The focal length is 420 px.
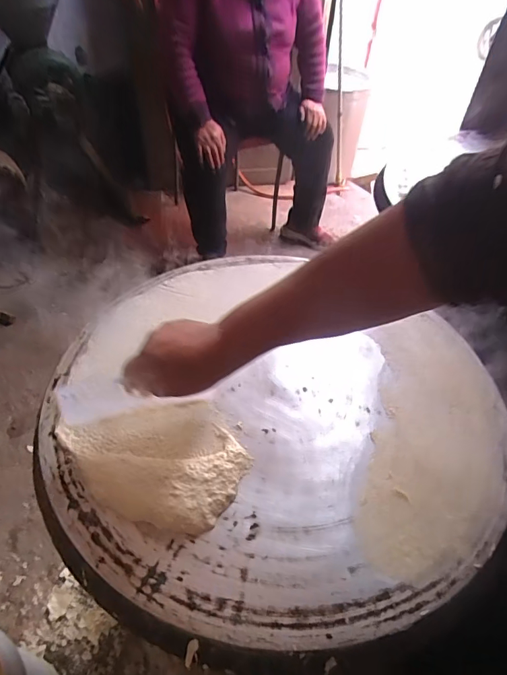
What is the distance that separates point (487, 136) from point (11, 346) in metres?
1.658

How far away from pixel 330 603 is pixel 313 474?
143 millimetres

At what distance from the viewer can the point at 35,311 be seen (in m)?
1.799

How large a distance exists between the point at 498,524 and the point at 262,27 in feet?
5.716

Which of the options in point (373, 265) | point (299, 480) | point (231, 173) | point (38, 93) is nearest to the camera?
point (373, 265)

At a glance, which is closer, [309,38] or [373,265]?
[373,265]

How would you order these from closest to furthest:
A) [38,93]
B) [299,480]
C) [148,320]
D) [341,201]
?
[299,480]
[148,320]
[38,93]
[341,201]

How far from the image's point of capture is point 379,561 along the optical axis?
0.417m

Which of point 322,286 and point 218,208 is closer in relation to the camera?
point 322,286

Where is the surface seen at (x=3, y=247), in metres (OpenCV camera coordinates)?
(-1.081, -0.358, 1.943)

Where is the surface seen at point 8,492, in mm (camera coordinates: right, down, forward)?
(-731, 471, 1195)

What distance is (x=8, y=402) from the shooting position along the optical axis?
4.669 ft

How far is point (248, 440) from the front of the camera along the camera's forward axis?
51.1 cm

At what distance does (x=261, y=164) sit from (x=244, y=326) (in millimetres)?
2329

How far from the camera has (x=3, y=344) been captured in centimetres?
162.5

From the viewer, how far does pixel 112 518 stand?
442 millimetres

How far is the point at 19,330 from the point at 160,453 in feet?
4.710

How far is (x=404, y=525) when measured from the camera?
1.462ft

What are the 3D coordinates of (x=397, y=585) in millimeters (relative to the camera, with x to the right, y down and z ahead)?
(152, 261, 403)

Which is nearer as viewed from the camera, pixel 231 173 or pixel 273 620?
pixel 273 620

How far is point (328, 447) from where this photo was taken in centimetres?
50.9

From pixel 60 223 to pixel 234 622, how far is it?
206.2cm

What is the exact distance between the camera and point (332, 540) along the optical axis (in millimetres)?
430
